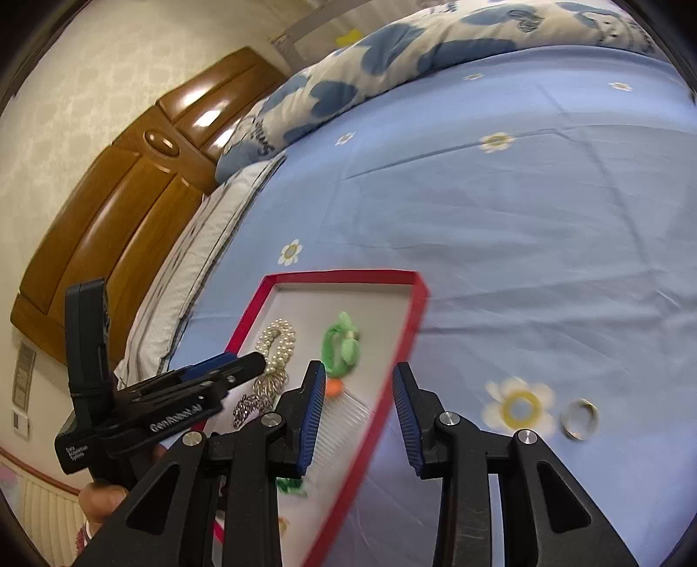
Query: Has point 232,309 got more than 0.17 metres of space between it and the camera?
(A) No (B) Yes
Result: B
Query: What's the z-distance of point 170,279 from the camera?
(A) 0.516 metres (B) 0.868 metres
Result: A
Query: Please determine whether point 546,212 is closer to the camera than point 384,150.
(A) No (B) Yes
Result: B
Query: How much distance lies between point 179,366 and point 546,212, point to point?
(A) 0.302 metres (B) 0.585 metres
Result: B
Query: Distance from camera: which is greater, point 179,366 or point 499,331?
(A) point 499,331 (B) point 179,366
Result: B
